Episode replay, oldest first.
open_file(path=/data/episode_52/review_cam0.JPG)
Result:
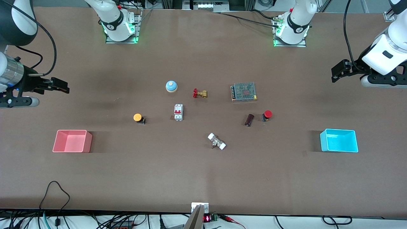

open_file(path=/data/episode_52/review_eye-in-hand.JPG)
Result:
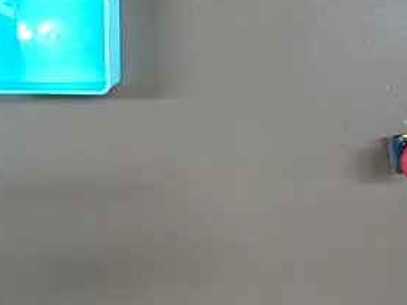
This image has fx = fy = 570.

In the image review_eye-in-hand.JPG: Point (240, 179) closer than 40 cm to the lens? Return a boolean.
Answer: False
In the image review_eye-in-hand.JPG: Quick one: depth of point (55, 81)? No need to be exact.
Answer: Roughly 58 cm.
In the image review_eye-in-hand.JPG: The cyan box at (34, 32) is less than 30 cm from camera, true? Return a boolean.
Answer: False
